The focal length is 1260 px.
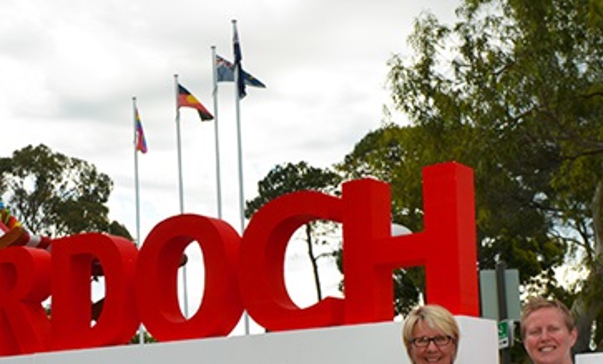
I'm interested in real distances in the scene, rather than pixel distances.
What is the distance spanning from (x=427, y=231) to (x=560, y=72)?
1639 centimetres

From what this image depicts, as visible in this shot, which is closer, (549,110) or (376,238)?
(376,238)

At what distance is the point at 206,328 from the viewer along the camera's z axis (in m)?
6.26

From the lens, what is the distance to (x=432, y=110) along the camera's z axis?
2277cm

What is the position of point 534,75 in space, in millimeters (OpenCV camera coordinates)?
(3840, -1753, 21191)

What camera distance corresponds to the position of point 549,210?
30036 millimetres

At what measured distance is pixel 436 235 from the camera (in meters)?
5.61

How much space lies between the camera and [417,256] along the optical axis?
5.68m

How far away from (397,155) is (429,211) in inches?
1173

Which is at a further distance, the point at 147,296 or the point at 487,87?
the point at 487,87

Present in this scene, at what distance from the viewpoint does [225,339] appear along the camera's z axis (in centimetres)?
610

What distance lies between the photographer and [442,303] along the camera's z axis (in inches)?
220

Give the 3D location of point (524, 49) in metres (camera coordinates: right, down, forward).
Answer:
(3.74, -2.23, 21.58)

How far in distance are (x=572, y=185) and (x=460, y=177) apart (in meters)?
19.3

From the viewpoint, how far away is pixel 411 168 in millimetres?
22943

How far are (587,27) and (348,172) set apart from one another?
78.6 ft

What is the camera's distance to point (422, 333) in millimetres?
4678

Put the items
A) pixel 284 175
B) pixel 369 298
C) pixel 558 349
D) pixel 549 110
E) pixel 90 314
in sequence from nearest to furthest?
1. pixel 558 349
2. pixel 369 298
3. pixel 90 314
4. pixel 549 110
5. pixel 284 175

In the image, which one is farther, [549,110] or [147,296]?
[549,110]

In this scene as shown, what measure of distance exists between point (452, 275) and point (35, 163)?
42.1 m

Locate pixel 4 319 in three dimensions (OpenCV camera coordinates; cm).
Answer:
(-178, 82, 741)

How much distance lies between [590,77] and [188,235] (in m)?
16.1

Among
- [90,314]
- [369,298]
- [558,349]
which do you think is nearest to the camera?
[558,349]
